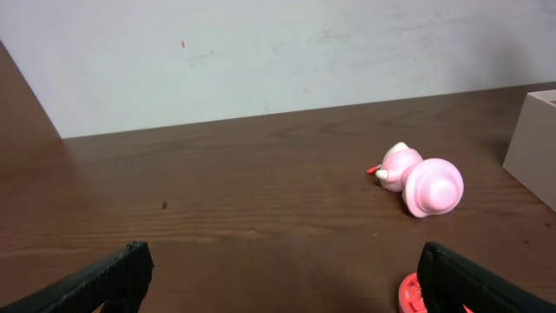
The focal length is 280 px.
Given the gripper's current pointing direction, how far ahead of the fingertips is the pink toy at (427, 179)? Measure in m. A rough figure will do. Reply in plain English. Projected onto the approach axis, the distance from the fingertips to the pink toy at (427, 179) comes to 0.18 m.
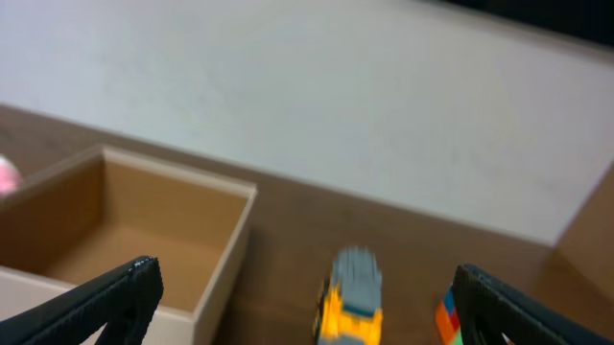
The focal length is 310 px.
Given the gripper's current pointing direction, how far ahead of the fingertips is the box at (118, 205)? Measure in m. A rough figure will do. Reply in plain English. Projected onto the approach axis, the distance from the fingertips to the box at (118, 205) comes to 0.25 m.
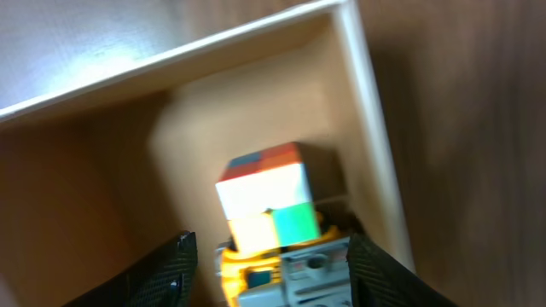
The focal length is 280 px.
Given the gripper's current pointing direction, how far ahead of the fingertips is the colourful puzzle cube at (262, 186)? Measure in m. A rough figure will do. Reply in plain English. Projected onto the approach axis, the distance from the fingertips to the colourful puzzle cube at (262, 186) comes to 0.07 m.
